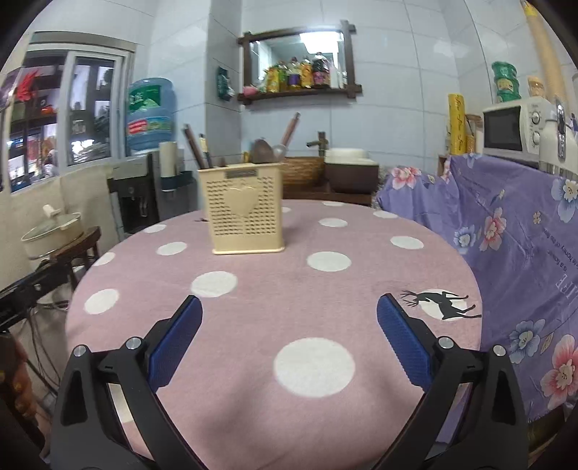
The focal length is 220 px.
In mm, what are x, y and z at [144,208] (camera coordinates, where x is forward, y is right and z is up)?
(929, -717, 125)

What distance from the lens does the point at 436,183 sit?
0.768 m

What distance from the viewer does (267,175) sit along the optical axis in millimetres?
343

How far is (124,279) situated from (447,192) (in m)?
1.103

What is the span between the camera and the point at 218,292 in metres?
0.280

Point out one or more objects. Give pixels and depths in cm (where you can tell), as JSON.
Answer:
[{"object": "table", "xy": [253, 307], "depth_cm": 25.3}, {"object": "microwave", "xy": [512, 126]}, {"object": "purple floral cloth", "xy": [506, 231]}]

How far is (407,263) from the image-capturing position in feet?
1.074

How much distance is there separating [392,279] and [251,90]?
1.323m

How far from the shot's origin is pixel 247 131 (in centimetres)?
133.2

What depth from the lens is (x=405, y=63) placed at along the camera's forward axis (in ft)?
3.028

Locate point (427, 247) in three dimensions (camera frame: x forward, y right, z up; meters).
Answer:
(0.379, 0.272, -0.027)

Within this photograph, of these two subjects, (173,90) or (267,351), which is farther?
(173,90)

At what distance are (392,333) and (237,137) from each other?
1435 millimetres

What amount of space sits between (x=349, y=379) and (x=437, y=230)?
0.780 m

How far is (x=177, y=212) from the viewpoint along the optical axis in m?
1.078

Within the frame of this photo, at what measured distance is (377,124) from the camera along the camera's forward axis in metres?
1.133

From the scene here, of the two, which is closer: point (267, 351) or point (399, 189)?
point (267, 351)

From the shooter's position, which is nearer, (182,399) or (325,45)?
(182,399)
